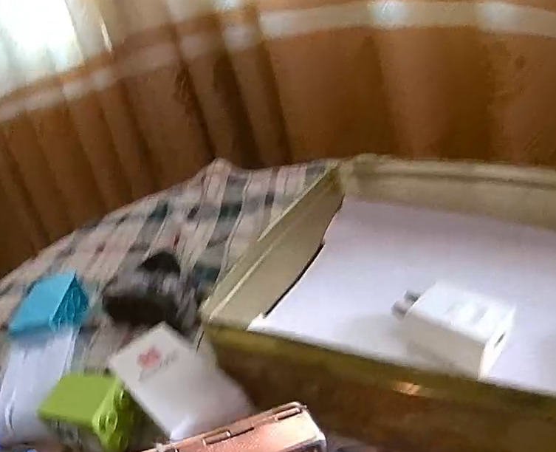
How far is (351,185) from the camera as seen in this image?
1.171 ft

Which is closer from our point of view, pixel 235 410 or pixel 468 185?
pixel 235 410

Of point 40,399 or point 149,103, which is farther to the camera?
point 149,103

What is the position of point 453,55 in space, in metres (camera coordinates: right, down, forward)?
(0.231, -0.226, 0.528)

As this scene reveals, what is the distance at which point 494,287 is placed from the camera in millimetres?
250

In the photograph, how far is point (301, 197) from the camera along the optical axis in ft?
0.998

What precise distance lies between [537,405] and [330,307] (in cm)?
15.2

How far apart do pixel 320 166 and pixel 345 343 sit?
259mm

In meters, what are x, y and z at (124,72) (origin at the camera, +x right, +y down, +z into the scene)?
(-0.256, -0.287, 0.751)

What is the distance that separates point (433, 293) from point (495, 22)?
1.298 ft

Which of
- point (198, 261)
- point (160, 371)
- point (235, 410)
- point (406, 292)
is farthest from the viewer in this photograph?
point (198, 261)

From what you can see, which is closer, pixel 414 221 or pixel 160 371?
pixel 160 371

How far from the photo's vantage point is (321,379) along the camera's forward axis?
0.588ft

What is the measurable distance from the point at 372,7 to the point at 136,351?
19.19 inches

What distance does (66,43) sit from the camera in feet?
2.583

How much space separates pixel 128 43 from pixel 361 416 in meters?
0.691

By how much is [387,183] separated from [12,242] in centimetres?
122.6

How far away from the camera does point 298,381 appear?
188 mm

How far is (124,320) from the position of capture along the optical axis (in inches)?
11.76

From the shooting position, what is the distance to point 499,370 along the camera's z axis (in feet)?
0.640

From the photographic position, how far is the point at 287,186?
441 millimetres

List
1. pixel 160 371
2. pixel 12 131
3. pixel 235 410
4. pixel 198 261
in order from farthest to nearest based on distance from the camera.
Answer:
1. pixel 12 131
2. pixel 198 261
3. pixel 160 371
4. pixel 235 410

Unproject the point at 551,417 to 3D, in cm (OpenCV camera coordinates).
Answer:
(9.8, 5.7, 12.7)
